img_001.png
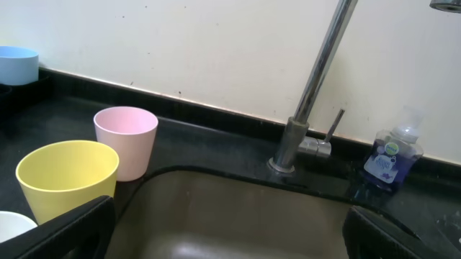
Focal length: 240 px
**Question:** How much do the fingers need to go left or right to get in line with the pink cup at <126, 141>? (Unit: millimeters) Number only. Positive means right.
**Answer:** -134

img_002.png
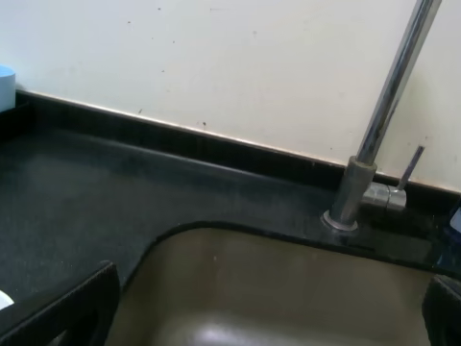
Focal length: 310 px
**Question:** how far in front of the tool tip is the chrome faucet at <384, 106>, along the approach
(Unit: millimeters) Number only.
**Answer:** 305

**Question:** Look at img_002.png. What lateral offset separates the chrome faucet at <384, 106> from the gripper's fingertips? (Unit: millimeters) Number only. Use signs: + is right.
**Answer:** 115

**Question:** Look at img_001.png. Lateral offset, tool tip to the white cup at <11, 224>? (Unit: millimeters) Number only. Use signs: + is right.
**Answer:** -216

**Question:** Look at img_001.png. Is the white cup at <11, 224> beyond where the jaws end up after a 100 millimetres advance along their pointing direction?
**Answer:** no

